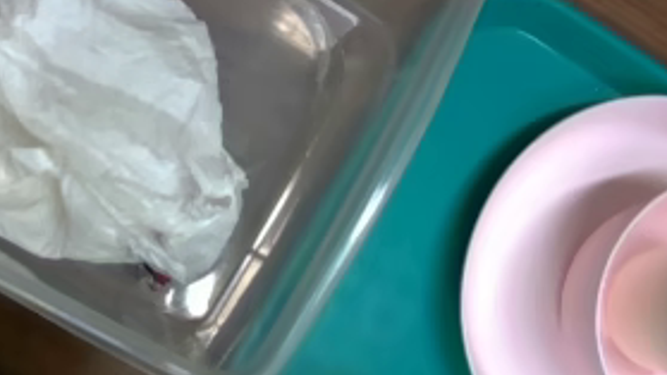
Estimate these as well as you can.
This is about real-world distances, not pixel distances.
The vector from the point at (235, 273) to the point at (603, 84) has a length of 201 millimetres.
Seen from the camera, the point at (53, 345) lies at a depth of 325 millimetres.
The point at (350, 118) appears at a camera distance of 361 millimetres.
